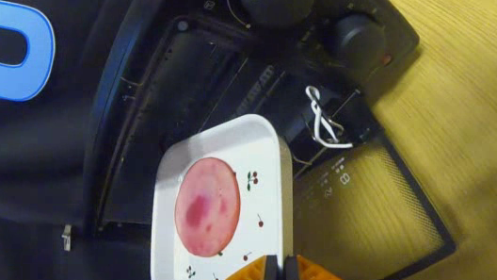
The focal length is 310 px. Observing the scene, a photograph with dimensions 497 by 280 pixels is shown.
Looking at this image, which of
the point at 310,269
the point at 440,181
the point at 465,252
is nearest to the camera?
the point at 310,269

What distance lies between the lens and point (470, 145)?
0.574ft

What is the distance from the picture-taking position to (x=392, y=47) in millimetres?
197

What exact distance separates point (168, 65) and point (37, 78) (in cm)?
75.8

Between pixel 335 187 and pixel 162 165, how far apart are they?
0.15 m

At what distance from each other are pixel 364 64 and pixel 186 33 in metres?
0.12

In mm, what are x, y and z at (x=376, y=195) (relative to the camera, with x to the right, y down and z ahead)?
(104, 53, 233)

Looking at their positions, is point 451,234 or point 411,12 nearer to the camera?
point 451,234

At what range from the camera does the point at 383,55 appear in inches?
7.29

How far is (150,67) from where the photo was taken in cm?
16.6

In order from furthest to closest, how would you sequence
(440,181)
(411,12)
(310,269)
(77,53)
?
1. (77,53)
2. (411,12)
3. (440,181)
4. (310,269)

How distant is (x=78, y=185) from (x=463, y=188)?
1.12 m

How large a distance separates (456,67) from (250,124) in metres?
0.17

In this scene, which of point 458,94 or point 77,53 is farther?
point 77,53

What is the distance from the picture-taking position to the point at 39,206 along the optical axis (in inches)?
32.75

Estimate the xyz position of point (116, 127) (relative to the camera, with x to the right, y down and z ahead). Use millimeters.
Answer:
(-89, -10, 195)

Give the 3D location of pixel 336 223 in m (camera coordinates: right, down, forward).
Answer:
(0.078, 0.086, 0.261)

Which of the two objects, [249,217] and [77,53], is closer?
[249,217]

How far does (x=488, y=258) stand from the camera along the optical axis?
0.475ft

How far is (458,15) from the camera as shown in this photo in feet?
0.62

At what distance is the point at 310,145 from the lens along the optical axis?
0.818ft

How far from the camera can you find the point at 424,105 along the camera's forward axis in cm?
21.2

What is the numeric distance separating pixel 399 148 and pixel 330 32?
0.12 meters
